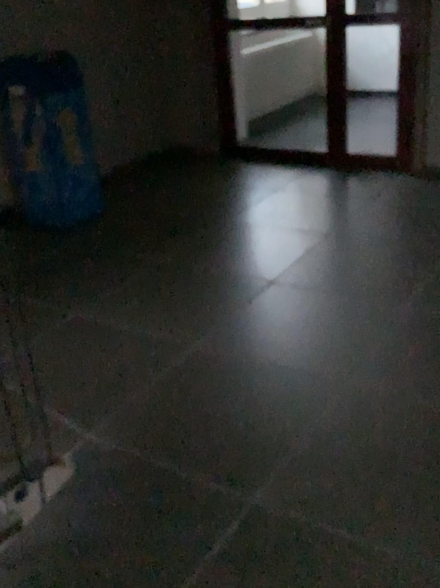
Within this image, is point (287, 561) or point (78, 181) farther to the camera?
point (78, 181)

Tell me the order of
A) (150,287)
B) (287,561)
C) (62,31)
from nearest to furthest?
(287,561), (150,287), (62,31)

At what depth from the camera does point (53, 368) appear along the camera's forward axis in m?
2.88

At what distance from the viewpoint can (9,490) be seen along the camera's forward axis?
7.32 ft

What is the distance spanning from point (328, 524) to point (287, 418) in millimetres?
521

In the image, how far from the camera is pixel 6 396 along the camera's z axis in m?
2.23

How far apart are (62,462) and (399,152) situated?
11.4 ft

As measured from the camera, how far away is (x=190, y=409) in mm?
2526

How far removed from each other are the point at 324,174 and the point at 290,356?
2.46 meters

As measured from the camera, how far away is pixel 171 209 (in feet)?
14.9

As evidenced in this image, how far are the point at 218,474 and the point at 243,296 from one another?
49.1 inches

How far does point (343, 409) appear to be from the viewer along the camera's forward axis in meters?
2.43

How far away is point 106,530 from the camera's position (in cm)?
202

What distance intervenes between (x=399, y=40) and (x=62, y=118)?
7.74 feet

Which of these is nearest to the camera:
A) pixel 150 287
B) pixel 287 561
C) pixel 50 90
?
pixel 287 561

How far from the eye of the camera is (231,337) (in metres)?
2.97

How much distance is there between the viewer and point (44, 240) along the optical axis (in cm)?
425

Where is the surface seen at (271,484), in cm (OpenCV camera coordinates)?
(16, 59, 213)

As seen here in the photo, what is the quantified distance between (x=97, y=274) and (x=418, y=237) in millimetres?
1790

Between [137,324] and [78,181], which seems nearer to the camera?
[137,324]

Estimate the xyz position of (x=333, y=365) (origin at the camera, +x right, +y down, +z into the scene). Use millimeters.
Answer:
(453, 282, 2688)

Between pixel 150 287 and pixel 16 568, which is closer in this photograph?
pixel 16 568

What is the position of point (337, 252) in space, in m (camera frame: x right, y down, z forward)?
(0.64, -0.22, 3.65)
